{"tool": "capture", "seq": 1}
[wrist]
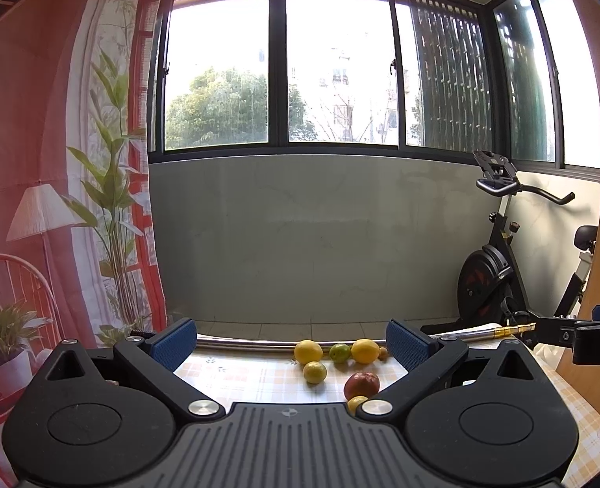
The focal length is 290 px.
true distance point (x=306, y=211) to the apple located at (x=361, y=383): 3.9 ft
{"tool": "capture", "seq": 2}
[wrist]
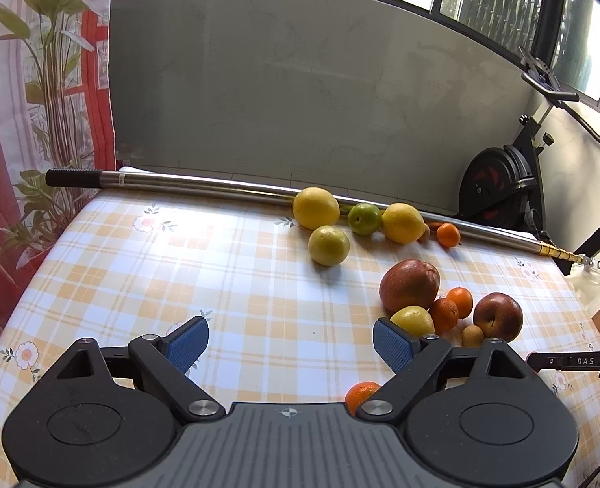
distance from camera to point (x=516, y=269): 1.4 ft
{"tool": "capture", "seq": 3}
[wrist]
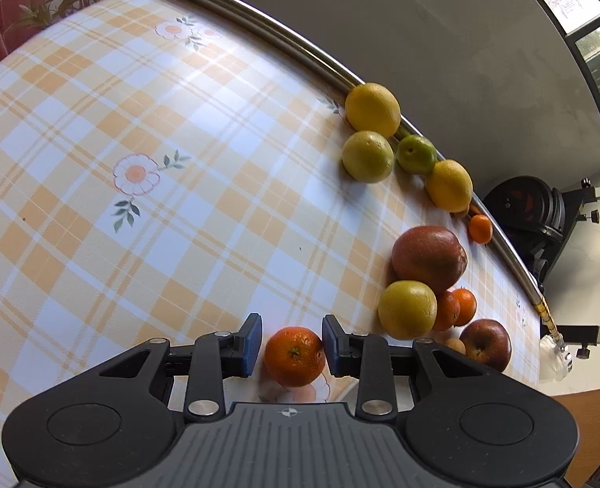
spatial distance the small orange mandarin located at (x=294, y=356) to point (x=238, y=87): 0.7 ft
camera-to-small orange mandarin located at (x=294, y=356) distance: 0.5 ft
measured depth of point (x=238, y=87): 0.8 ft
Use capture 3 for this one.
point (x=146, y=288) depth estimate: 0.5 ft
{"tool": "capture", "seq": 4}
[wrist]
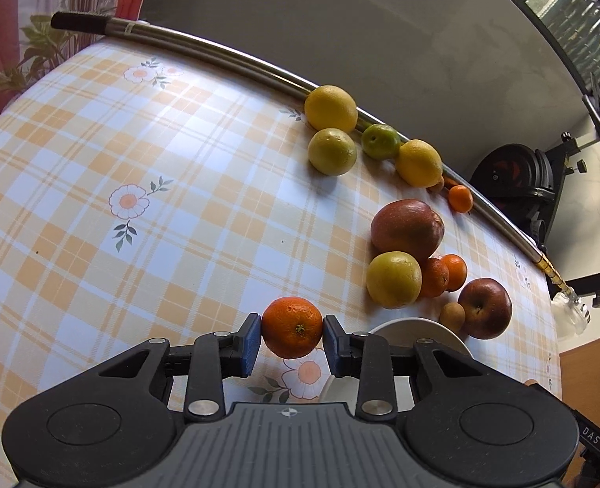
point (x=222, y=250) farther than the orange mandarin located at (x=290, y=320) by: 0.2 ft
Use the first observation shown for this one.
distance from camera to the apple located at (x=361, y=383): 1.6 ft
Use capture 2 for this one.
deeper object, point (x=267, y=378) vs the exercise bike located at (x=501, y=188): The exercise bike located at (x=501, y=188)
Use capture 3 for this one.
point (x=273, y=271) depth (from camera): 0.6 ft
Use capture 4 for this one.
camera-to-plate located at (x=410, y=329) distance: 0.7 ft
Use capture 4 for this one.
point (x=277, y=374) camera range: 0.6 ft
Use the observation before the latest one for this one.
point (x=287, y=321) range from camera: 0.6 ft
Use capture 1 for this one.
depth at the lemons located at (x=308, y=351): 2.0 ft
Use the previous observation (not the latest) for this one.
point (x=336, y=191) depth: 0.8 ft
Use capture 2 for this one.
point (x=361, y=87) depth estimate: 3.9 ft
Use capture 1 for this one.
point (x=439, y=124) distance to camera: 5.5 ft
